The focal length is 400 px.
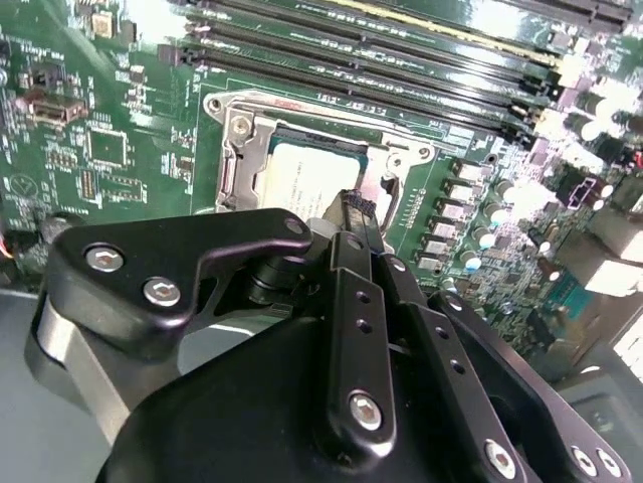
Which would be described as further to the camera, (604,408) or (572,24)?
(604,408)

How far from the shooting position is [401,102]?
16.7 centimetres

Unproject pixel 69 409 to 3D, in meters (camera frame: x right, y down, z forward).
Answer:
(-0.108, 0.073, 0.169)

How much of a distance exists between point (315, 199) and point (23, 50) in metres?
0.131

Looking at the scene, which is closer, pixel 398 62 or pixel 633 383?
pixel 398 62

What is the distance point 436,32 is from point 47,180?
0.184 m

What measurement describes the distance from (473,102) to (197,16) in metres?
0.115

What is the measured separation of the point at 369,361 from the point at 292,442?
21mm

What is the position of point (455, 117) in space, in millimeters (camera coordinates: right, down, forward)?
(58, -52, 171)

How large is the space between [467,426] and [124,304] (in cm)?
6.4

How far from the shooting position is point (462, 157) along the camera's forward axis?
18.2 centimetres

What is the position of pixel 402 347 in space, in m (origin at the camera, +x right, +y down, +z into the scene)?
(0.020, 0.027, 0.098)

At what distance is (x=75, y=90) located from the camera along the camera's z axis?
0.163m

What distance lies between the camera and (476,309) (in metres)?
0.230

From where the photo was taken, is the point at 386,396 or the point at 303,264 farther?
the point at 303,264

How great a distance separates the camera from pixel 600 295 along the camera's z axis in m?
0.206

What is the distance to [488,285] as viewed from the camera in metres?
0.222

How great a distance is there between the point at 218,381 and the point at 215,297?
3.7 centimetres

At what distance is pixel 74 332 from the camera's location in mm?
71

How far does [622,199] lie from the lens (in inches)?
7.33

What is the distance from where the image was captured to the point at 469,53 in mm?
157

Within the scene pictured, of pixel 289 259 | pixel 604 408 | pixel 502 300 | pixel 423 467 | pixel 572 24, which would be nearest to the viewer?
pixel 423 467

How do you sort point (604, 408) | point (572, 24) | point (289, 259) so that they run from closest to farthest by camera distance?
point (289, 259), point (572, 24), point (604, 408)
